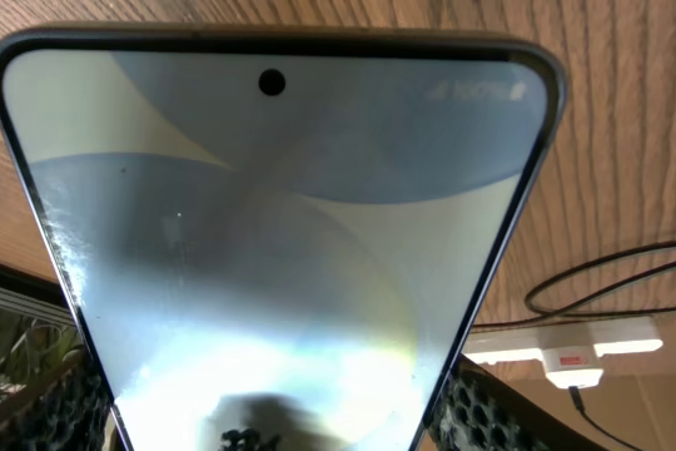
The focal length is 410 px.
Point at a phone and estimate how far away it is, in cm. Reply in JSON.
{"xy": [276, 176], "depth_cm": 6.2}
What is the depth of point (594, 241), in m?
0.271
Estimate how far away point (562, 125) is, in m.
0.178
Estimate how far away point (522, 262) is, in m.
0.305
